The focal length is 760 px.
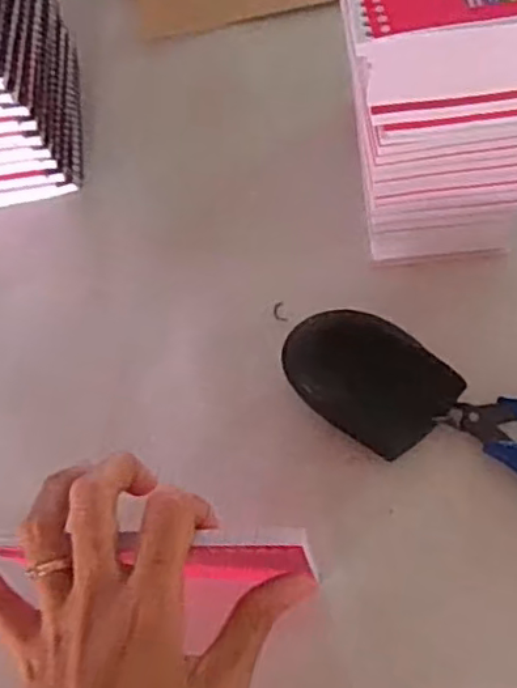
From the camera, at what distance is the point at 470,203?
15.57 inches

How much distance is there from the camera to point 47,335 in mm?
456

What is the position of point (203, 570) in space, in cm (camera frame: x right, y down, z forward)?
(-2.2, 9.1, 30.0)

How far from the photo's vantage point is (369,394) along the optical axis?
39.3 centimetres

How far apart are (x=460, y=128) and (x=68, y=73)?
0.300 metres

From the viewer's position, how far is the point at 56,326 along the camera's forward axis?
45.9 centimetres

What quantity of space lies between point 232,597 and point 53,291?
0.242 m

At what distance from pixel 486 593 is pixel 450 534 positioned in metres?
0.031

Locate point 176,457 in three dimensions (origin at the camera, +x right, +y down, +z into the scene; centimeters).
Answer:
(-4.3, 6.0, 40.2)

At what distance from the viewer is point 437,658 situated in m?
0.335

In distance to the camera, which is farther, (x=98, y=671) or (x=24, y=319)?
(x=24, y=319)

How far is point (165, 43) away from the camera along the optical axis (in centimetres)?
55.4

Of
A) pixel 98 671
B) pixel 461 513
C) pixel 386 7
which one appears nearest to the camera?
pixel 98 671

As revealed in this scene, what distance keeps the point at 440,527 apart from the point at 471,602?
38 mm

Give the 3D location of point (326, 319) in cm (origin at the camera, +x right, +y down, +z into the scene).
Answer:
(3.6, -1.2, 39.8)

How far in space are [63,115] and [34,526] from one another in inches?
12.15

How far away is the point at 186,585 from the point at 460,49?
0.251 meters

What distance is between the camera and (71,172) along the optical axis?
1.656ft

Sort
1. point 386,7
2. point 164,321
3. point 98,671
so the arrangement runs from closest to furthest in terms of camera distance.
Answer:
point 98,671, point 386,7, point 164,321

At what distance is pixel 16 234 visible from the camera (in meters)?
0.496

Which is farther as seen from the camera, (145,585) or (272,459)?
(272,459)

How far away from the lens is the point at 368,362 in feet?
1.294

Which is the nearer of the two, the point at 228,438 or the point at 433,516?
the point at 433,516
